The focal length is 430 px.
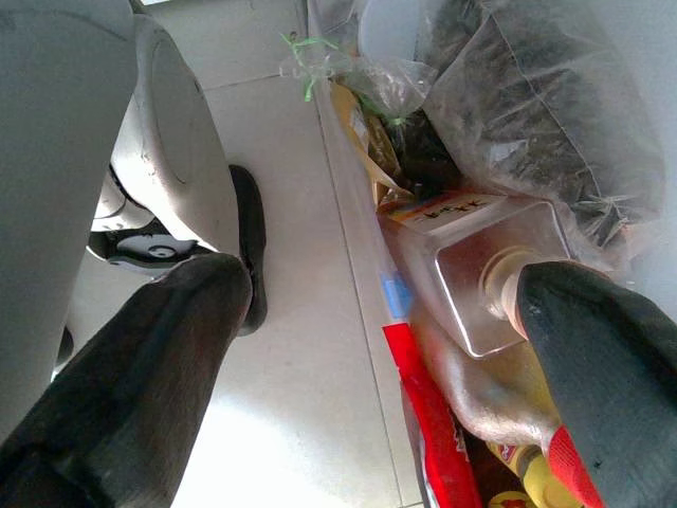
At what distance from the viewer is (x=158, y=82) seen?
0.190m

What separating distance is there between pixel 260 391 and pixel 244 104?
384mm

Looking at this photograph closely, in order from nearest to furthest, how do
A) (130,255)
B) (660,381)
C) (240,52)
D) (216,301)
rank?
1. (660,381)
2. (216,301)
3. (130,255)
4. (240,52)

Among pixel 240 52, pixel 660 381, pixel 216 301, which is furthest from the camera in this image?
pixel 240 52

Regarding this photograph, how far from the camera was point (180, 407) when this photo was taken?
6.7 centimetres

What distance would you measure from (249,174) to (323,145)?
10.4 cm

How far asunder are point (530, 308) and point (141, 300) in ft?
0.262

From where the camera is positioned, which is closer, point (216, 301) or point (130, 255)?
point (216, 301)

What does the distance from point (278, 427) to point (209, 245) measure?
0.412 m

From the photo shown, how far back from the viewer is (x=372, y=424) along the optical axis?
23.67 inches

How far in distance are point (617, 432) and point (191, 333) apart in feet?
0.233

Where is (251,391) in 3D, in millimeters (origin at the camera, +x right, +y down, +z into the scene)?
(-119, 195, 584)

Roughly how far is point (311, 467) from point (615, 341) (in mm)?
614

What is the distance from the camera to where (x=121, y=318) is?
0.221 feet

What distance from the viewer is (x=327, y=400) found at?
1.947 feet

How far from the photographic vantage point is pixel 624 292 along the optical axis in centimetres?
7.5

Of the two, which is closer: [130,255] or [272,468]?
[130,255]

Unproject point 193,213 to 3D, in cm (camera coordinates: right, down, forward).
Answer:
(-7.6, -1.8, 22.3)

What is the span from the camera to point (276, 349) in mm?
583

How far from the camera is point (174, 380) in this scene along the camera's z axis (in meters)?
0.065

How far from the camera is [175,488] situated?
7.1cm

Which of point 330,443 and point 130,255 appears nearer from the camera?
point 130,255

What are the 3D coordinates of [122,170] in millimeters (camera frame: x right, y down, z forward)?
(-97, -35, 191)
